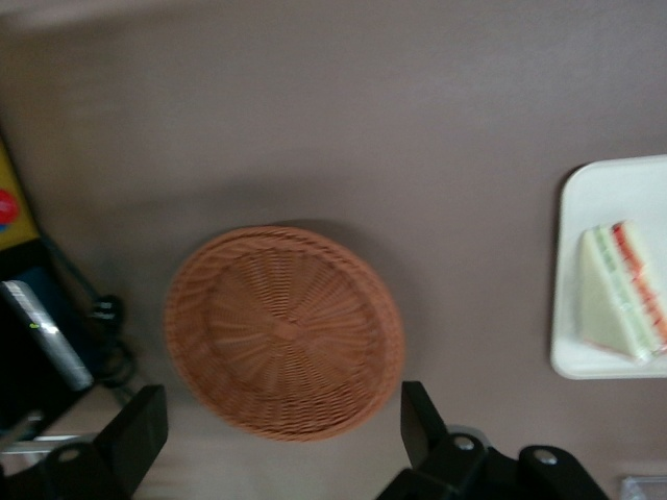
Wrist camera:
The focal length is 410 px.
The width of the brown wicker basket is 29.1 cm.
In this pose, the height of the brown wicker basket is 5.7 cm.
